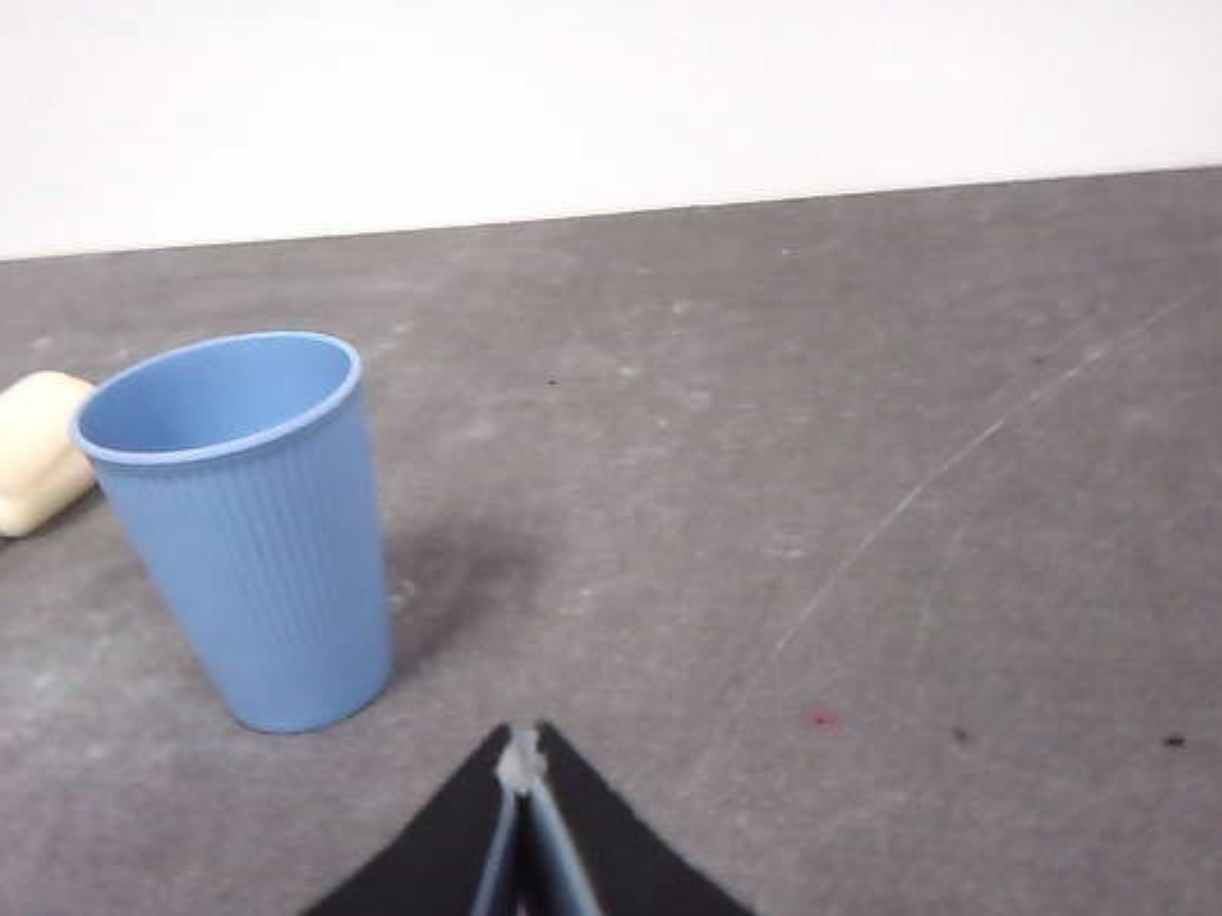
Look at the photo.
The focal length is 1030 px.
The breadth of the cup near (272, 585) is about 6.7 cm.
The cup near (272, 585) has a depth from the camera of 29.0 cm.
Based on the photo, the length of the cup near (272, 585) is estimated at 12.1 cm.
